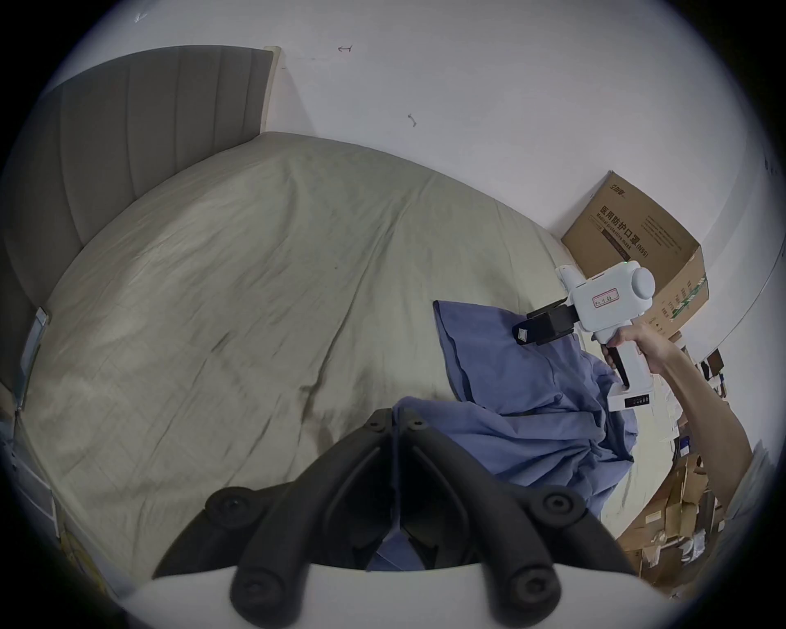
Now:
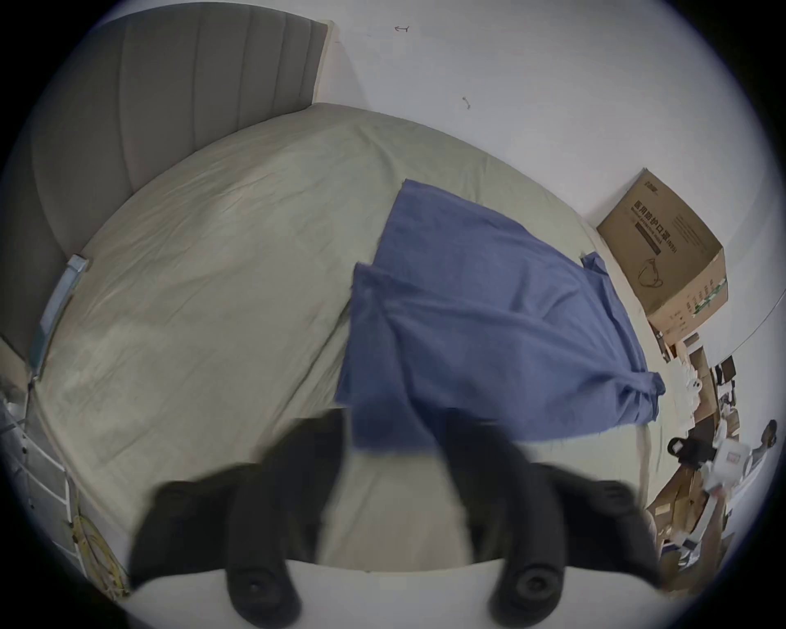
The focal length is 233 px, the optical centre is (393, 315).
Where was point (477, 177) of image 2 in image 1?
[404, 203]
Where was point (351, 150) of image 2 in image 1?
[263, 191]
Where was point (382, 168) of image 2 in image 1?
[285, 210]
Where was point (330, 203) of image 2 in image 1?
[214, 262]
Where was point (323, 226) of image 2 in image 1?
[199, 290]
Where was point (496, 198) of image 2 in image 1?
[419, 225]
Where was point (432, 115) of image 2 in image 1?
[377, 137]
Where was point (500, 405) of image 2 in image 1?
hidden
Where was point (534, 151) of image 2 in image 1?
[487, 166]
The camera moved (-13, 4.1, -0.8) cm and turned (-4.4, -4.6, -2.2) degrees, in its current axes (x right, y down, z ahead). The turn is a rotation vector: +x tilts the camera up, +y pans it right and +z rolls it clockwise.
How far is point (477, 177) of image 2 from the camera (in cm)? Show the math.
Same point in image 1: (404, 203)
Lens distortion: too large to triangulate
Estimated depth ~ 47.7 cm
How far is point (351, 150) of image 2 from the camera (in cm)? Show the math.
Same point in image 1: (263, 191)
Lens distortion: too large to triangulate
Estimated depth ~ 36.8 cm
